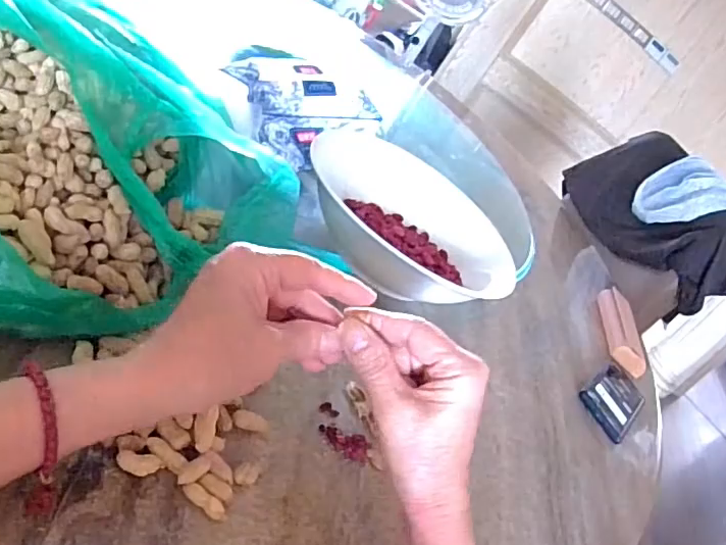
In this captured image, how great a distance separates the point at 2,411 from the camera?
224 mm

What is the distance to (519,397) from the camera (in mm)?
594

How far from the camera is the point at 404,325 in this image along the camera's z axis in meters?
0.34

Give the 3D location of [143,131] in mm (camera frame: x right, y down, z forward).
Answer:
(-136, -96, 382)

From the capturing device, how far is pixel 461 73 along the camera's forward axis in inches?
99.69

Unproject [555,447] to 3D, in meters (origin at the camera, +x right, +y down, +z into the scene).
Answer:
(0.192, 0.157, 0.574)

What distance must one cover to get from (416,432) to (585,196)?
1319mm

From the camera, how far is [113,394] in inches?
10.17

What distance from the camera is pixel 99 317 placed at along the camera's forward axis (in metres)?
0.33

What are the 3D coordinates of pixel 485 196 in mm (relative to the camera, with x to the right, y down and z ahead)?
(172, -109, 863)

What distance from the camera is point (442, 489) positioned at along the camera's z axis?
1.047 ft

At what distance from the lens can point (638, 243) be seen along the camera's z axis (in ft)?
4.32

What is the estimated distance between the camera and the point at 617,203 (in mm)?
1420
